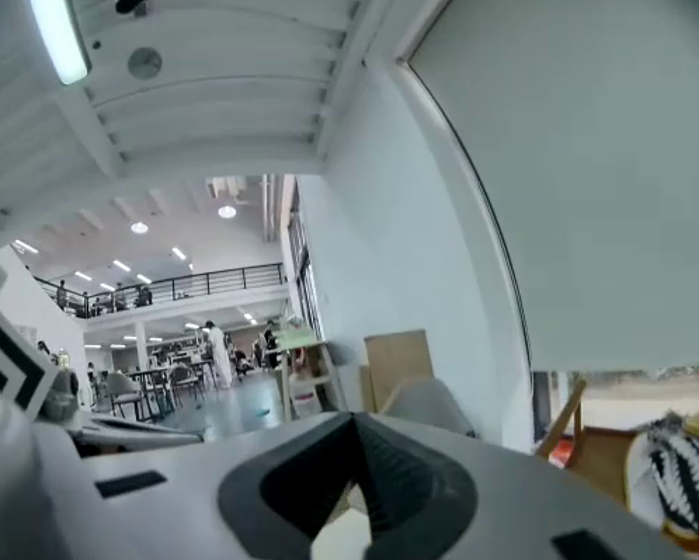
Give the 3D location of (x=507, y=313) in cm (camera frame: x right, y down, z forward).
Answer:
(59.7, 11.1, 68.6)

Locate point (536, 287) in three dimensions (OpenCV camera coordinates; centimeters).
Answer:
(70.0, 0.4, 64.5)

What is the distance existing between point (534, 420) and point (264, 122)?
2683 millimetres

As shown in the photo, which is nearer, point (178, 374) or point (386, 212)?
point (386, 212)

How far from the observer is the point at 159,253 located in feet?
16.403

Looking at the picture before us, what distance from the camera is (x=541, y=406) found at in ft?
2.011

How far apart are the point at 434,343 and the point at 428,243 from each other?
1.459ft

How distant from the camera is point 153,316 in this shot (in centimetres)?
492.1

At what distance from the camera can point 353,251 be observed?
5.415ft

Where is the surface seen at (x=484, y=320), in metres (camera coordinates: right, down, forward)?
(0.466, 0.129, 0.647)

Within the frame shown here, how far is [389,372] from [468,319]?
26.58 inches

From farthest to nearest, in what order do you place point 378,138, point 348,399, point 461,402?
1. point 348,399
2. point 378,138
3. point 461,402

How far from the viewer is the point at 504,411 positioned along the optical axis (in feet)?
1.861

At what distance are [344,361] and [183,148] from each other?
2.560 metres

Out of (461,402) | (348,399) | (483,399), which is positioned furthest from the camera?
(348,399)

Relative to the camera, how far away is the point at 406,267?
1053mm

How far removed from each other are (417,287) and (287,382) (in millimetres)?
1197

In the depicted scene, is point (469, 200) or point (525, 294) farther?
point (469, 200)

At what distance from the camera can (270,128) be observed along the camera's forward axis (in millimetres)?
1688

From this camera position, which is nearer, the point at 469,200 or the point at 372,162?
the point at 469,200

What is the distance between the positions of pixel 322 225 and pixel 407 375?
5.878ft

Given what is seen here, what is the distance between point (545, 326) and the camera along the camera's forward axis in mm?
613

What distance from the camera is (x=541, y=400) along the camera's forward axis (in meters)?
0.618
